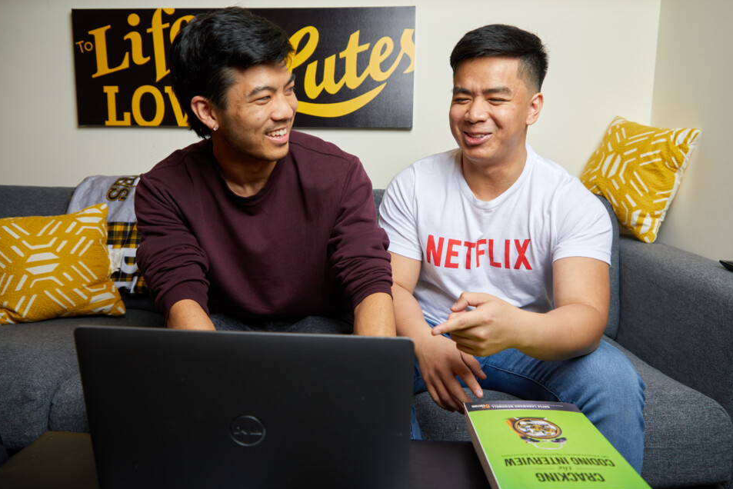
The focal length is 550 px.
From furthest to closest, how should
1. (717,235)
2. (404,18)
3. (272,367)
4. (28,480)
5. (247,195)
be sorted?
(404,18)
(717,235)
(247,195)
(28,480)
(272,367)

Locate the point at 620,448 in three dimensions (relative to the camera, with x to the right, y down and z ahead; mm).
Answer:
(480, 386, 1029)

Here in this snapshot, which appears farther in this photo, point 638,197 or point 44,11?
point 44,11

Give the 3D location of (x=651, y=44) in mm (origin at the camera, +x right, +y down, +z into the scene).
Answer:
(1046, -734, 2012)

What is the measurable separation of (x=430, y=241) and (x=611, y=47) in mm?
1211

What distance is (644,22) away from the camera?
2.00m

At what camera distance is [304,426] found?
58 centimetres

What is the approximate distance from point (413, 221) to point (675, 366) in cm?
77

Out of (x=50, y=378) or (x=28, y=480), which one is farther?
(x=50, y=378)

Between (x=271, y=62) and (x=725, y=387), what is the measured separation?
123 centimetres

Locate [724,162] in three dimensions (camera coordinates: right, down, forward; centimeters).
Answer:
(101, -23, 155)

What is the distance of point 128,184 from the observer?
1.96 metres

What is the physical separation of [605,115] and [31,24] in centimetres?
229

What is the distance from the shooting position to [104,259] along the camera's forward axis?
1.76 meters

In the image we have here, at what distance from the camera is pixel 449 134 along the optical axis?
7.03ft

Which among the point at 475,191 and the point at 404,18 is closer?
the point at 475,191

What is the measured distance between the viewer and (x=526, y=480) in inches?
24.1

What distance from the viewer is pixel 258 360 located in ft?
1.88

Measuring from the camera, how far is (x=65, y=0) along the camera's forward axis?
2.19 m

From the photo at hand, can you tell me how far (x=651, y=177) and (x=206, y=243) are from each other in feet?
4.54

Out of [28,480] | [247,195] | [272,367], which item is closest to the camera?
[272,367]

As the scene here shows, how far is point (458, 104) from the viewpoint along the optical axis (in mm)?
1363

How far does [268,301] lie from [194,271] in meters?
0.20
